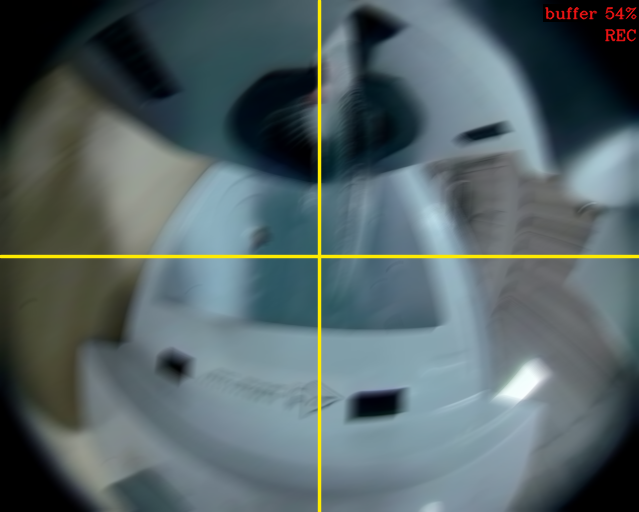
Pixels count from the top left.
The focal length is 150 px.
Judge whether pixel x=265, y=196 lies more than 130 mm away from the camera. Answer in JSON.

{"value": true}

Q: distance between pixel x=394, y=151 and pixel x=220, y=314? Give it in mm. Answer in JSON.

{"value_mm": 202}

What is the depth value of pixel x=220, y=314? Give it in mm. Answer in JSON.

{"value_mm": 142}

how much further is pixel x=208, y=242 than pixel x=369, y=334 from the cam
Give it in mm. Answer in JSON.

{"value_mm": 72}

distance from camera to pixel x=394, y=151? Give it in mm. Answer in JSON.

{"value_mm": 57}

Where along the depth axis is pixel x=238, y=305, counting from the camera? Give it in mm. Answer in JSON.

{"value_mm": 181}

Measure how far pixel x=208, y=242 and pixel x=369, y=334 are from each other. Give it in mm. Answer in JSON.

{"value_mm": 164}

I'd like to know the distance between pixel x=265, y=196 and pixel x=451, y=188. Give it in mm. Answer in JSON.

{"value_mm": 2580}

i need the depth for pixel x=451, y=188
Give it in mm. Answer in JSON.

{"value_mm": 1653}

